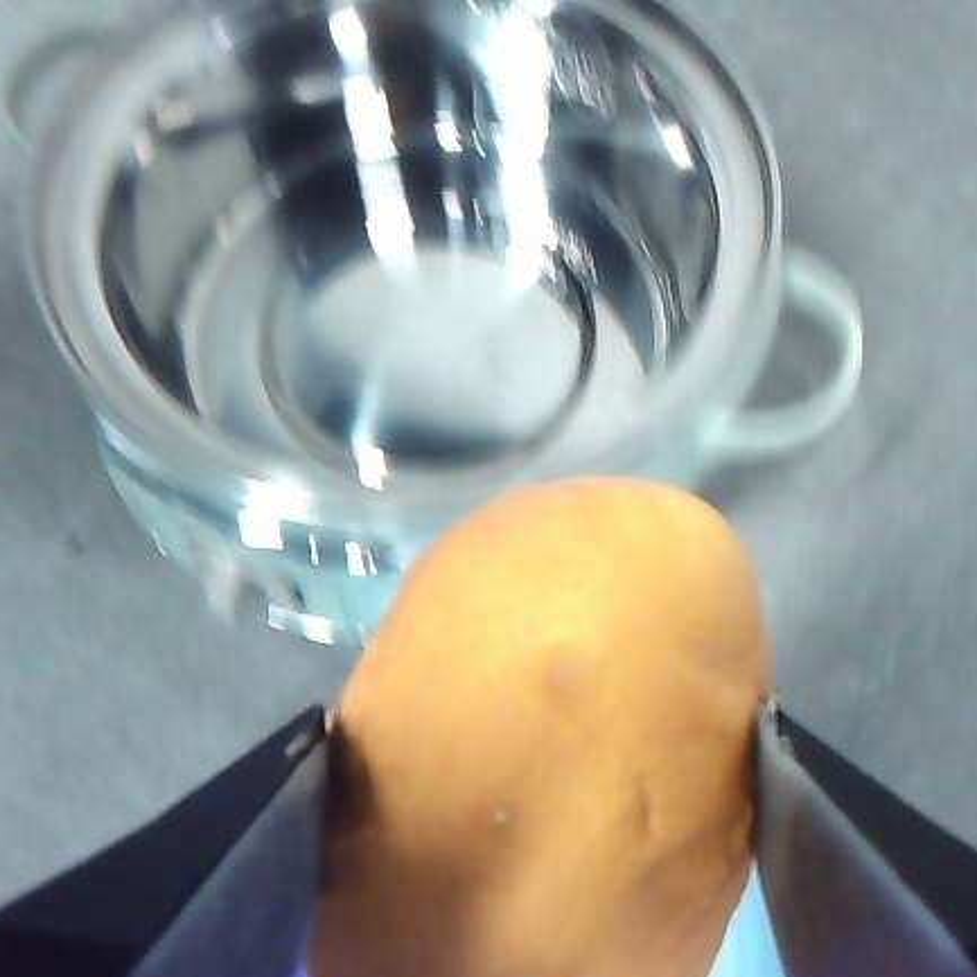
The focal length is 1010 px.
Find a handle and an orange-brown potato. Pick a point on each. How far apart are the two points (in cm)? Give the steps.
Handle: pixel (817, 292), depth ≈ 33.6 cm
Orange-brown potato: pixel (540, 817), depth ≈ 11.1 cm
Offset across the image ≈ 14.4 cm
Depth offset = 33.6 - 11.1 = 22.5 cm
Distance = sqrt(offset across the image^2 + depth offset^2) = sqrt(14.4^2 + 22.5^2) = 26.7 cm
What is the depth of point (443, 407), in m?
0.418
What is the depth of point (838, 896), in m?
0.106
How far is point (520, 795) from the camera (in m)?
0.112
